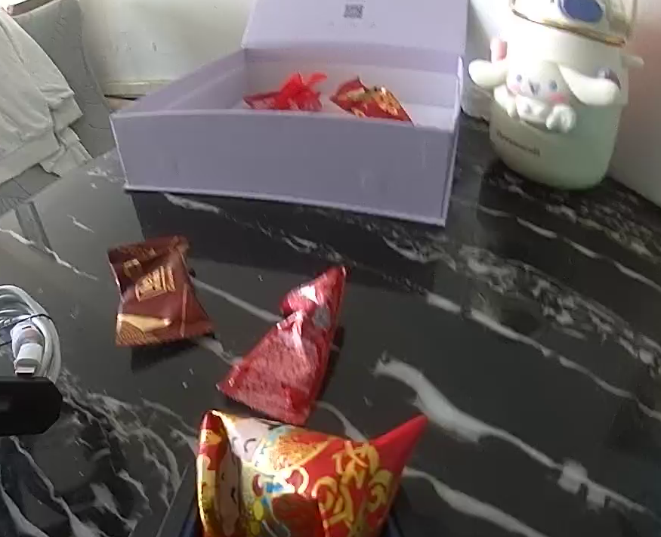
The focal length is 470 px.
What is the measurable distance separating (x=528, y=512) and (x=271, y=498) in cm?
10.0

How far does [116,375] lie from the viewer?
180 millimetres

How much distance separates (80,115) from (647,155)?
1010 millimetres

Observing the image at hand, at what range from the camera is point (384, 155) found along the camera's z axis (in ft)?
0.832

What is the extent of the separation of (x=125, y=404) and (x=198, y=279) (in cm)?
8.0

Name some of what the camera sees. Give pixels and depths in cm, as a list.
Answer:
- mascot jug [556,96]: 25.1 cm
- open box [291,164]: 27.3 cm
- bench [556,360]: 18.6 cm
- dark-red packet [157,301]: 20.2 cm

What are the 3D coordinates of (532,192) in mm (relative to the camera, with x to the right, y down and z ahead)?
(142, -58, 307)

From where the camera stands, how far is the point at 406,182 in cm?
25.9

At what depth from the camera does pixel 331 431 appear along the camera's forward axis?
16.0 centimetres

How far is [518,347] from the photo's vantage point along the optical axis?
7.56 inches

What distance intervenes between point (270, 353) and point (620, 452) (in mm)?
148

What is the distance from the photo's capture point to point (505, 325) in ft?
0.666

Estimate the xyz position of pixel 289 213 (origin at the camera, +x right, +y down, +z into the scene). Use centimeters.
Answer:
(-2.4, -3.4, 28.0)

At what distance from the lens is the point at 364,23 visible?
423 mm

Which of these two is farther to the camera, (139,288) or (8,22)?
(8,22)

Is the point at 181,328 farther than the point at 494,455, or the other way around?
the point at 181,328

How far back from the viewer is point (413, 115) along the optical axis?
0.413m
